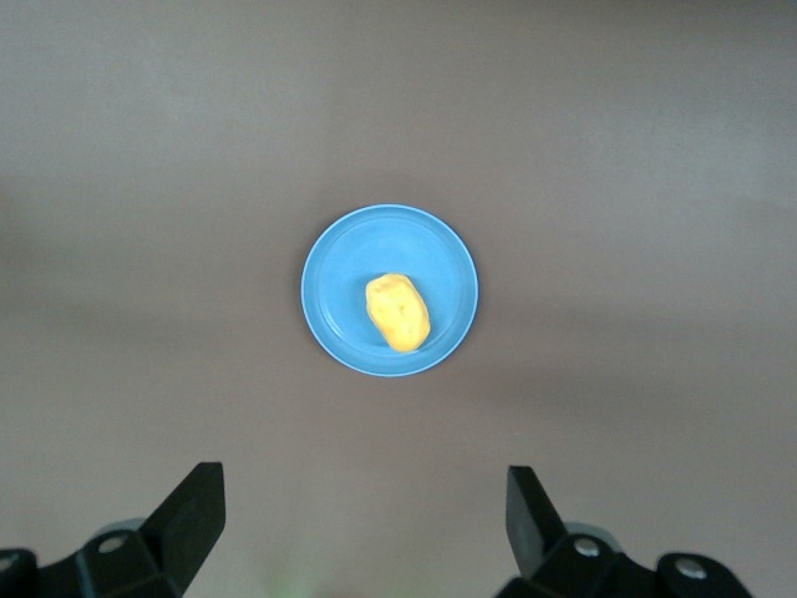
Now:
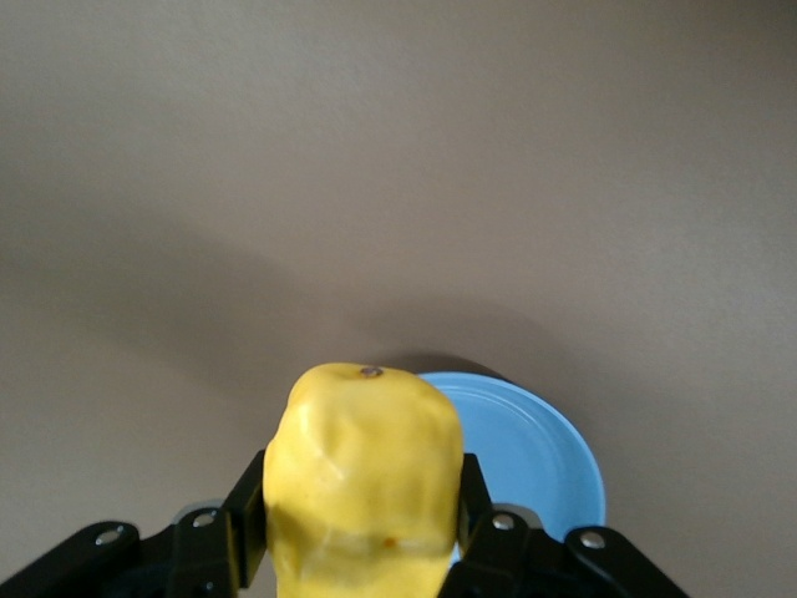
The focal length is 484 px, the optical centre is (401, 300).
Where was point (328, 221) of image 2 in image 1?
[273, 156]
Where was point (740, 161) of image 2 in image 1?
[471, 47]
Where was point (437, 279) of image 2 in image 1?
[340, 167]
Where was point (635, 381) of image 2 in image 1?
[468, 186]
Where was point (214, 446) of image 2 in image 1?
[257, 306]
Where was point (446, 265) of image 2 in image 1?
[342, 158]
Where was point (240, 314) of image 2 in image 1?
[246, 224]
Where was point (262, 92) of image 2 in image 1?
[217, 102]
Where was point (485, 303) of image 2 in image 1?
[370, 171]
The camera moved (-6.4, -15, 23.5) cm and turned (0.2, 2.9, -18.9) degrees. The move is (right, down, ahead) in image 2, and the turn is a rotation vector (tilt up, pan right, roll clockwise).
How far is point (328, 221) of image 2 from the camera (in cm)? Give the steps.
Match in image 1: (273, 156)
Lens distortion: small
Corrected for the turn = (273, 156) rotated by (-0.2, -2.9, 18.9) degrees = (301, 118)
Parallax in y = 118 − 221 = -103 px
Pixels from centre = 118 − 300 = -182 px
Depth = (focal length × move down − pixels from centre × move ahead) ÷ parallax = (484 × (-15) − (-182) × 23.5) ÷ (-103) = (-7260 − (-4277)) ÷ (-103) = -2983 ÷ (-103) = 29.0 cm
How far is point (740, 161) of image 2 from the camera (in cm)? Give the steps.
Match in image 1: (471, 47)
Lens distortion: small
Corrected for the turn = (471, 47) rotated by (-0.2, -2.9, 18.9) degrees = (523, 84)
Parallax in x = 523 − 740 = -217 px
Pixels from centre = 523 − 401 = 122 px
Depth = (focal length × move right − pixels from centre × move ahead) ÷ parallax = (484 × (-6.4) − 122 × 23.5) ÷ (-217) = (-3097.6 − 2867) ÷ (-217) = -5964.6 ÷ (-217) = 27.5 cm
